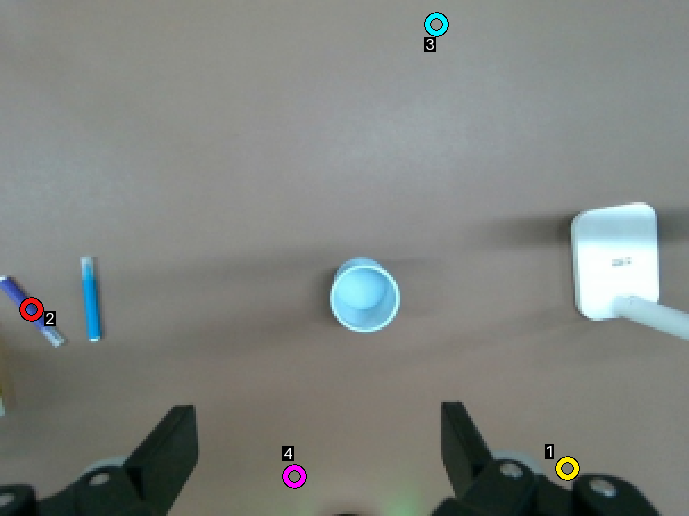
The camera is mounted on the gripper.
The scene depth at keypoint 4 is 686 millimeters.
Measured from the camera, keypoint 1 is 681 millimeters away.
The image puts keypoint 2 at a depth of 632 millimeters.
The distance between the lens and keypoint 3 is 568 millimeters.
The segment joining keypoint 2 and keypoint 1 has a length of 890 millimeters.
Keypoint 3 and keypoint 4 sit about 726 millimeters from each other.
